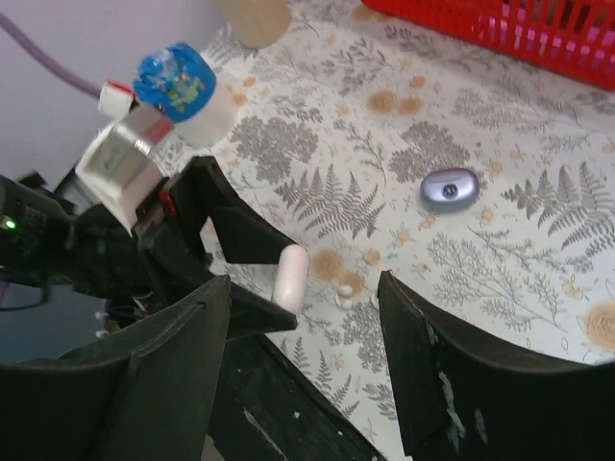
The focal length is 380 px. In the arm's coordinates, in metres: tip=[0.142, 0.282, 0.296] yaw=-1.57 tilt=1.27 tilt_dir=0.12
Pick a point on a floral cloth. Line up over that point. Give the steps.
Floral cloth: at (366, 101)
Spot straight below the gripper: (404, 347)
Offset right in the picture ≈ -0.023 m
Offset up in the picture ≈ 0.331 m
Picture right, in the arm's axes = (cos(yaw), sin(yaw)) = (cos(-1.57), sin(-1.57)) = (0.001, -1.000)
Picture up, in the arm's axes = (-sin(yaw), cos(yaw)) = (1.000, 0.001)
Move = offset right * picture right + offset up * picture up = -0.023 * (0.001, -1.000) + 0.331 * (1.000, 0.001) = (0.331, 0.023) m
Goal = tip + move = (0.142, 0.282) + (0.331, 0.023) = (0.473, 0.305) m
Length of the move = sqrt(0.331^2 + 0.023^2) = 0.332 m
Lined up before moving (within 0.02 m)? 0.332 >= 0.02, so no
